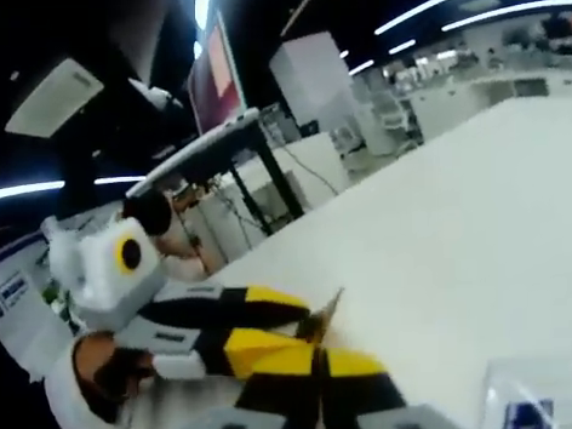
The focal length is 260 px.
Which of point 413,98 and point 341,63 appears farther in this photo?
point 341,63

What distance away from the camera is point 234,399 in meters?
0.137

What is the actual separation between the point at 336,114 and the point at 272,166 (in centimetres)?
386.0

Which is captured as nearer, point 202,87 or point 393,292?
point 393,292

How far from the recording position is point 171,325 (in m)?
0.184

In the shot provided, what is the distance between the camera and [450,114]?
6.681 feet

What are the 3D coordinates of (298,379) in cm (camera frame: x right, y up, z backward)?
(0.3, -6.1, -8.0)

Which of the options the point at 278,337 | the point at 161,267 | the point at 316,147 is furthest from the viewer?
the point at 316,147

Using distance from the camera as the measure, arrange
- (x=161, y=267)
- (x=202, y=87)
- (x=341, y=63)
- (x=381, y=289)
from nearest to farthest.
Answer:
(x=381, y=289)
(x=161, y=267)
(x=202, y=87)
(x=341, y=63)

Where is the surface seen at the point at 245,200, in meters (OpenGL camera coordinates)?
(-0.233, 0.081, -1.448)

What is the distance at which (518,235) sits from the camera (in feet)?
0.419

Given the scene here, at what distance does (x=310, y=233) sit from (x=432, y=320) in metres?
0.211

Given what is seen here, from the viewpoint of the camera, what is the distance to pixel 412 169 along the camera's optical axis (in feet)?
1.147

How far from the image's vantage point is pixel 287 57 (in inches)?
150.51

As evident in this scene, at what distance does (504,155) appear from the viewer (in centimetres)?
23.8

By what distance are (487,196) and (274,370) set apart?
9.37 inches

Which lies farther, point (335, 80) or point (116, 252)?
point (335, 80)

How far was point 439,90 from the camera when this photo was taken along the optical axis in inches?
79.15

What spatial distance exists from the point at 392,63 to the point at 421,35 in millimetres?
894

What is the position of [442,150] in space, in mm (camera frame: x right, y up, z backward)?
(261, 115, -363)

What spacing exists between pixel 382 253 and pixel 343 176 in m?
1.775

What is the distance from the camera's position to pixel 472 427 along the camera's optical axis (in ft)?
0.178

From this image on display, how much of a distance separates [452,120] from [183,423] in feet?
9.267
